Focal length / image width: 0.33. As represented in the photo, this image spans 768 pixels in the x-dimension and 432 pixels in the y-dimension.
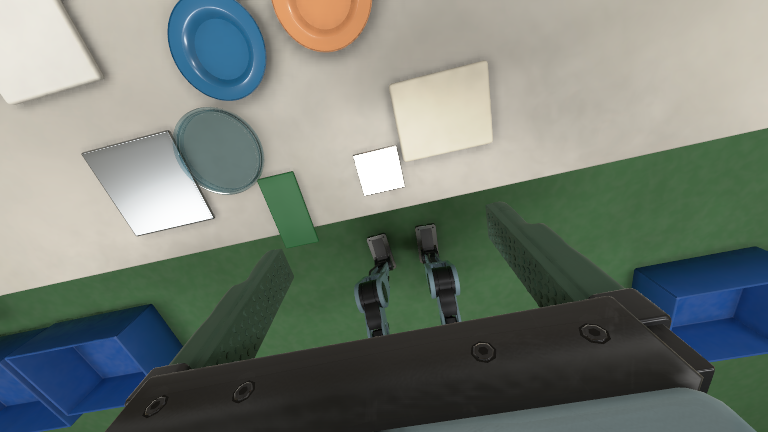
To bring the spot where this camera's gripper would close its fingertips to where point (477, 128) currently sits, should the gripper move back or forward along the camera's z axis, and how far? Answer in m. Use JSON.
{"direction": "forward", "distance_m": 0.172}

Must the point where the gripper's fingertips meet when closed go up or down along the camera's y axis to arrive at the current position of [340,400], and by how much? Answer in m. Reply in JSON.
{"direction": "down", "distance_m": 0.020}

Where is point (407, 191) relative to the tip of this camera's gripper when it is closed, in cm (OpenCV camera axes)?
(3.1, -4.7, 21.4)

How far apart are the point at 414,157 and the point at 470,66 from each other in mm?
113

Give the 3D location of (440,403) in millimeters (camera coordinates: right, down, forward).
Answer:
(10, 32, 47)

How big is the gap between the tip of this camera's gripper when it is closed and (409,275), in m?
1.27

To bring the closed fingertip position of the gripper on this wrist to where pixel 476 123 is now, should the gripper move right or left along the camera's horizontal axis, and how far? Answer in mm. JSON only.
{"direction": "right", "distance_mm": 107}

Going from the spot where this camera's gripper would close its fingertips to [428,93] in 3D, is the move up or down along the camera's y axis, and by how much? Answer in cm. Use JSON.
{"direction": "up", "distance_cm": 15.1}

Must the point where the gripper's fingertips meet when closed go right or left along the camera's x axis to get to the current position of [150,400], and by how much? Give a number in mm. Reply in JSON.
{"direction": "left", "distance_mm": 53}

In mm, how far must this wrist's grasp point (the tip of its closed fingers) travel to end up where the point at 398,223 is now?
1118

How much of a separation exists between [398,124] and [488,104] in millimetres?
104

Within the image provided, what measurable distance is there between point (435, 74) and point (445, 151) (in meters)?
0.09

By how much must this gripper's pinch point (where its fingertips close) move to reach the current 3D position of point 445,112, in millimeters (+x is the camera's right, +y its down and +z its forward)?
(70, -133, 165)

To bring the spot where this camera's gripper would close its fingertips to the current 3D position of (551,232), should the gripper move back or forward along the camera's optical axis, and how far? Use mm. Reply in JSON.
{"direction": "back", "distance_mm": 46}

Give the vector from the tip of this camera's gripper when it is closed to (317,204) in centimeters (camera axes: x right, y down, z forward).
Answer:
(-9.0, -3.0, 22.1)

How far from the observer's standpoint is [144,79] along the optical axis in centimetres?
31.3

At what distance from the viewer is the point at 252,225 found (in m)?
0.39

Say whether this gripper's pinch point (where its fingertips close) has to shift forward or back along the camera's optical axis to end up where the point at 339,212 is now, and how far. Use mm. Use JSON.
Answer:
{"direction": "forward", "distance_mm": 226}

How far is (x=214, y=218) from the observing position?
1.238 ft

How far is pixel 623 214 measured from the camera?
1250 mm
